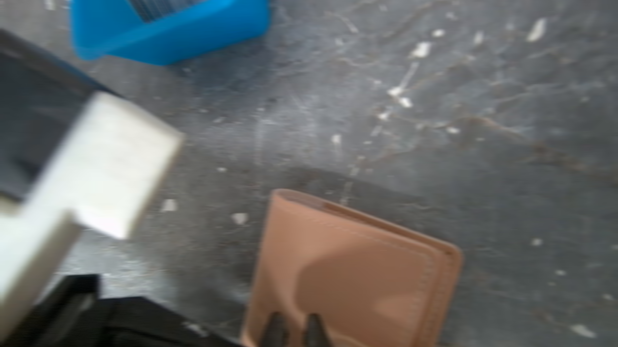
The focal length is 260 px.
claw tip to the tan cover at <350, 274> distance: 2.8 centimeters.
